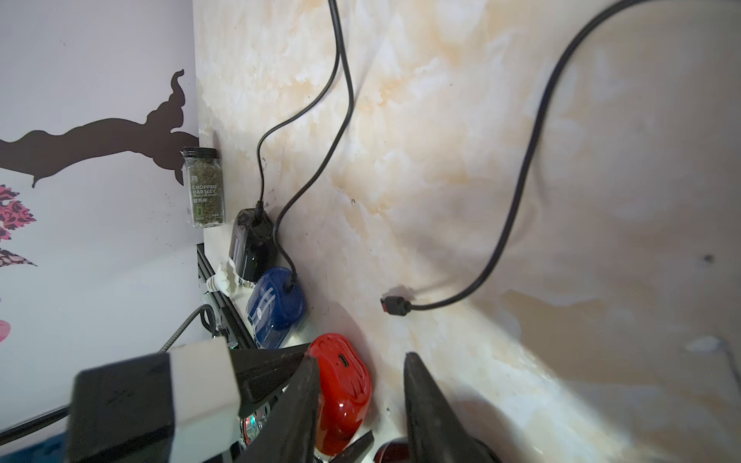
Q: Tell me how far into the scene the red shaver seen at (344, 384) sits, measured from the camera. Roughly is fine.
A: 6 inches
Q: Is the plug seen at (394, 305) positioned less than 1 inch from the arm's fingertips?
A: nope
Q: Tool tip moves 20 inches along its heading. Still short of the parsley jar seen at (203, 188) afterwards?
A: nope
Q: Operator question: is the red shaver seen at (344, 384) on the right of the gripper?
A: nope
Q: Work out whether, in its camera frame, the gripper shifts up or down to point straight at the red shaver seen at (344, 384).
A: down
